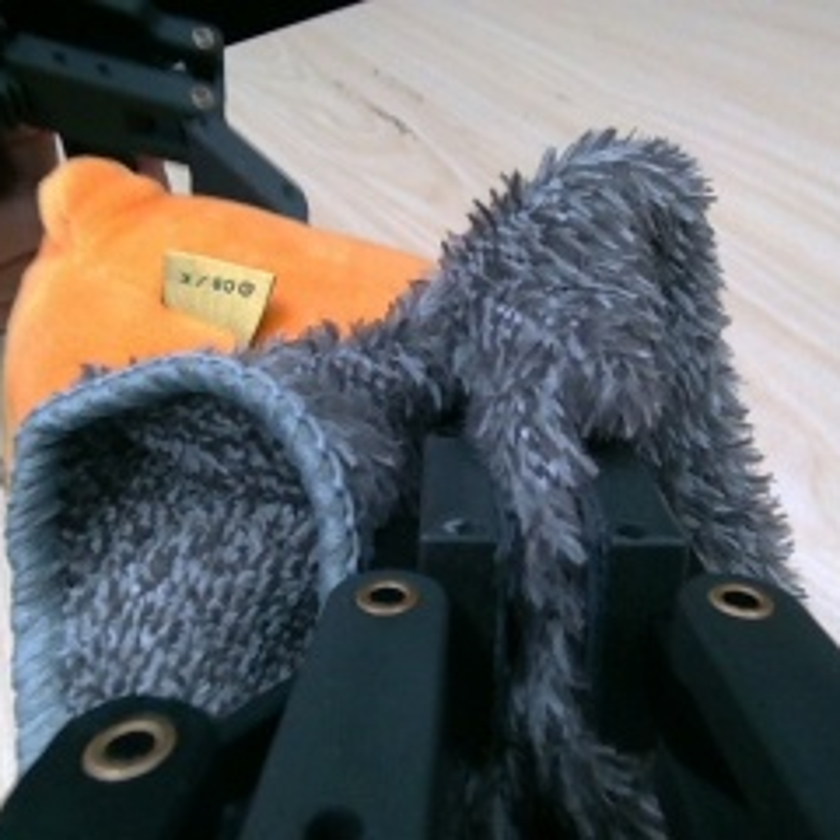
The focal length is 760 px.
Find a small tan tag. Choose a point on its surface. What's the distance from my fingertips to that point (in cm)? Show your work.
Where the fingertips would meet: at (503, 464), depth ≈ 11.2 cm
Small tan tag: at (218, 292), depth ≈ 13.7 cm
Forward = object depth − fingertip depth = 13.7 − 11.2 = 2.5 cm
Right of the fingertips ≈ -4.9 cm
Down from the fingertips ≈ -2.9 cm
Distance = √(forward² + right² + down²) = √(2.5² + (-4.9)² + (-2.9)²) = 6.2 cm
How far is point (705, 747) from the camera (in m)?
0.062
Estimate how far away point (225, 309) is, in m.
0.135
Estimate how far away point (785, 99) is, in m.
0.368
